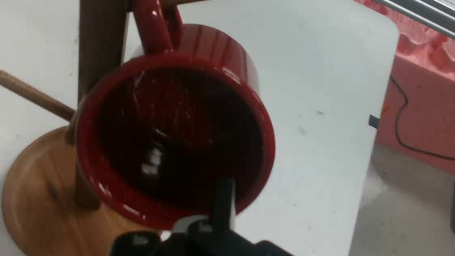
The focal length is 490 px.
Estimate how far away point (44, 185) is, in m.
0.452
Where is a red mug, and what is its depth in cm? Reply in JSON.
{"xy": [176, 121], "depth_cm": 33.4}
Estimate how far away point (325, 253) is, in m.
0.512
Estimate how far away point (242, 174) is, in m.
0.285
